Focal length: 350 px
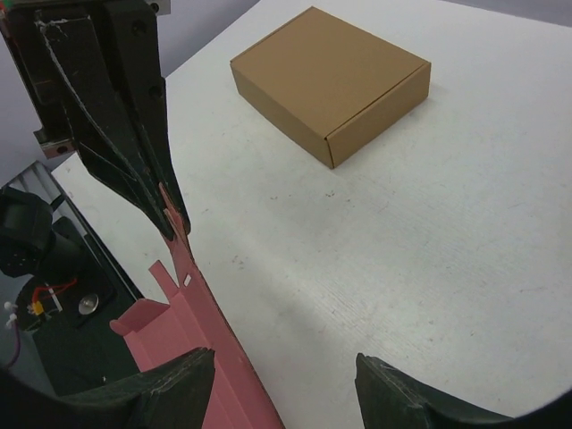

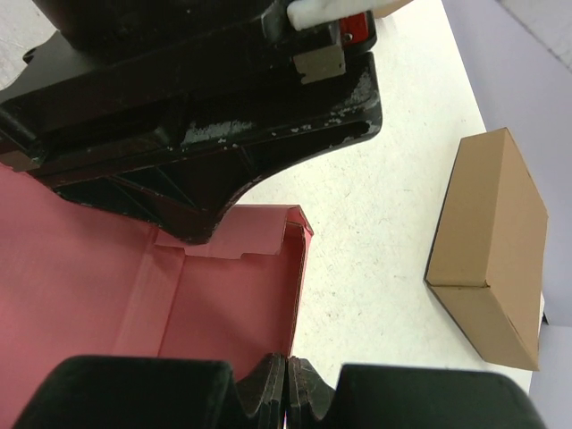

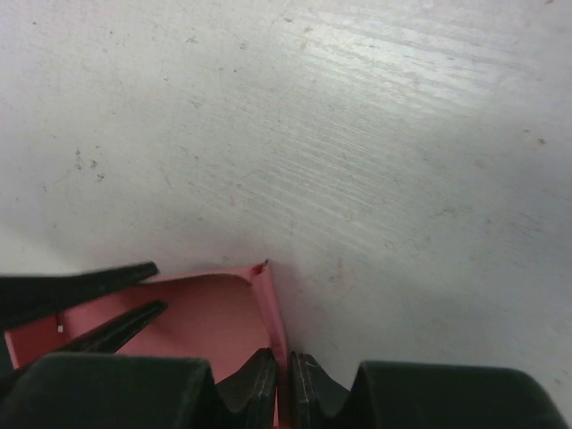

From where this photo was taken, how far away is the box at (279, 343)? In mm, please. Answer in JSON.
{"estimate_mm": 131}
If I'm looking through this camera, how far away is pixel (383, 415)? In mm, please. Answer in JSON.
{"estimate_mm": 31}
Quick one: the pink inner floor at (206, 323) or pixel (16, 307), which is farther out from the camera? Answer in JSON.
{"estimate": "pink inner floor at (206, 323)"}
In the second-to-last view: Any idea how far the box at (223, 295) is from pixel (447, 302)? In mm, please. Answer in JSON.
{"estimate_mm": 298}
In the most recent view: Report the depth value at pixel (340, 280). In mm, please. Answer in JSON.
{"estimate_mm": 134}
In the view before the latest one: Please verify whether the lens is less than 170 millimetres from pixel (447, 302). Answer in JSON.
{"estimate": false}
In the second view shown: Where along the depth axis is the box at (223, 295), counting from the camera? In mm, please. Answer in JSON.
{"estimate_mm": 176}
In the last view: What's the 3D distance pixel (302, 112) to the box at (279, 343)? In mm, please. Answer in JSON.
{"estimate_mm": 84}
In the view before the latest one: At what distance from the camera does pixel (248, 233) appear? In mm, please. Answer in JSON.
{"estimate_mm": 162}
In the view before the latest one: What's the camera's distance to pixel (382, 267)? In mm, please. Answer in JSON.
{"estimate_mm": 336}
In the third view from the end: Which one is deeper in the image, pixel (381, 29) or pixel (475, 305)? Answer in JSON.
{"estimate": "pixel (381, 29)"}
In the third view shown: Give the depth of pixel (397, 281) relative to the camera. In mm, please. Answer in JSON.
{"estimate_mm": 125}
